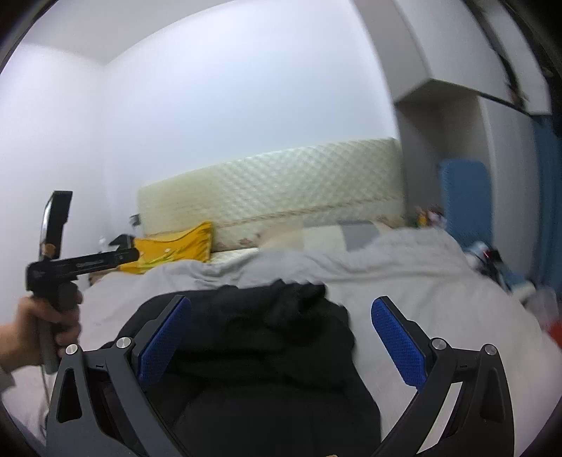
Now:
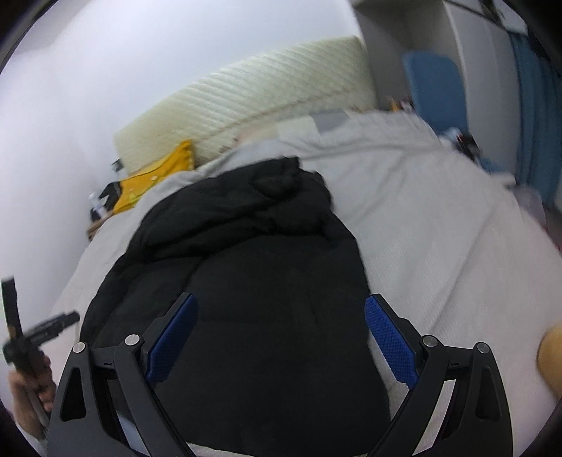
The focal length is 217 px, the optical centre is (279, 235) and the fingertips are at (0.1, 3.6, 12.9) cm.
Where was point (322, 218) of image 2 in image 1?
[345, 381]
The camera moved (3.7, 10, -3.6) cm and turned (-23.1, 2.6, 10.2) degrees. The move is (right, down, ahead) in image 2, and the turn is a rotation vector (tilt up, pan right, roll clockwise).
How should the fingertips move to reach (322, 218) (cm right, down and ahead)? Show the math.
In image 1: (345, 381)
Lens distortion: too large to triangulate
Estimated depth ≈ 34.7 cm
Right of the camera = (x - centre x) · depth / focal length = (322 - 279) · 34.7 / 217 = 6.9 cm
Down from the camera = (y - centre y) · depth / focal length = (218 - 235) · 34.7 / 217 = -2.7 cm
Offset = (right, down, depth) - fingertips = (6.9, -2.7, 34.7) - (0.1, 3.6, 12.9) = (6.8, -6.3, 21.8) cm
Between the fingers? no
